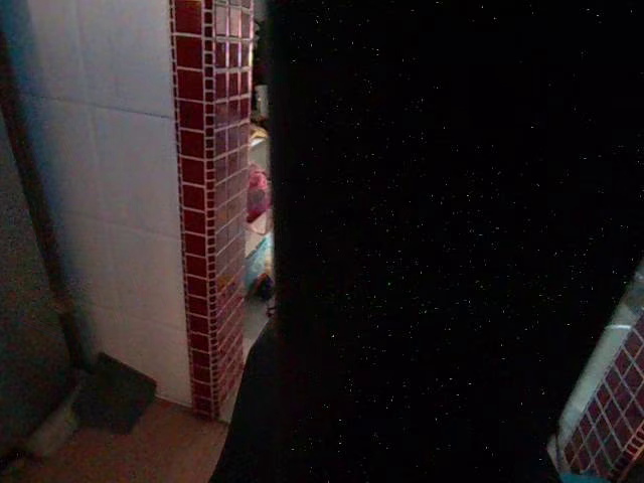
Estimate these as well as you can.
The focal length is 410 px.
Looking at this photo, would you say the spot at [149, 46] is nearer to the camera than the spot at [219, 377]?

yes

Distance from camera to the spot at [163, 278]: does it exceed 200 cm?

no

What's the camera's distance to the spot at [178, 280]?

81.5 cm

camera to the spot at [242, 196] distance pls

84.2 cm

Could you check if the spot at [108, 363] is closer to the camera than 39 cm?

no

How far is the spot at [242, 196] from the spot at [219, 377]?

41.2 cm

How far does the spot at [213, 277] lie from the point of view of this shot?

78.9 cm

How far off is the spot at [149, 46] from the spot at [213, 277]?

40.9 cm

